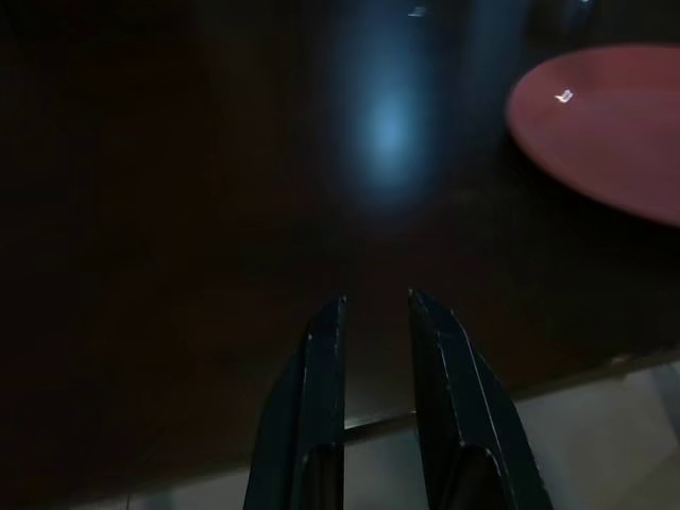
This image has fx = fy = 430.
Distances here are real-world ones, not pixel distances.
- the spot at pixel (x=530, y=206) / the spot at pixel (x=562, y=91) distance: 5.0 inches
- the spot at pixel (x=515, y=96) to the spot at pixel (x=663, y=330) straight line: 7.0 inches
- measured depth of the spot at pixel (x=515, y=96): 11.7 inches
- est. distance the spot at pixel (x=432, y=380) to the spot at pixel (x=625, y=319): 6.8 inches
